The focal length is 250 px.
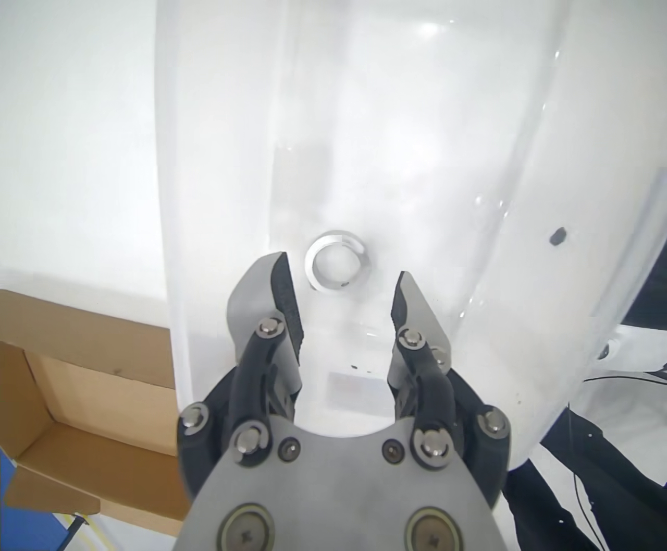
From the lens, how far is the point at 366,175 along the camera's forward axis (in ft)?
0.572

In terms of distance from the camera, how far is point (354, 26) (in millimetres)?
142

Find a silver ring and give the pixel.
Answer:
[337, 259]

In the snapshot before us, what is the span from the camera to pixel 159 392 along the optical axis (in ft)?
0.869

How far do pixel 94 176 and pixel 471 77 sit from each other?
28.2cm

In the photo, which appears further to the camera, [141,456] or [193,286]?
[141,456]

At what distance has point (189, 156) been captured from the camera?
176mm

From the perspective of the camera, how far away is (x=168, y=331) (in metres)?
0.224

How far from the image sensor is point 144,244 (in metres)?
0.205

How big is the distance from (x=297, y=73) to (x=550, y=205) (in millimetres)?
198

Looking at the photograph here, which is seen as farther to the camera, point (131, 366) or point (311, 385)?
point (311, 385)

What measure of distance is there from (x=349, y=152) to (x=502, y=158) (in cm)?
10.4

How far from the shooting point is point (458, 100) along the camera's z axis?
15.4 cm

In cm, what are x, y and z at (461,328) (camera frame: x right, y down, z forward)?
(11.3, 4.5, 21.3)

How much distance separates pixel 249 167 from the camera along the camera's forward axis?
0.579 feet

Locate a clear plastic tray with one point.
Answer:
[219, 156]

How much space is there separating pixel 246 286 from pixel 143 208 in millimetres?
154

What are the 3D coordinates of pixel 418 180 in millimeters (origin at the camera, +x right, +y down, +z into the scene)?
(62, -67, 174)

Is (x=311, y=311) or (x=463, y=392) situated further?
(x=311, y=311)
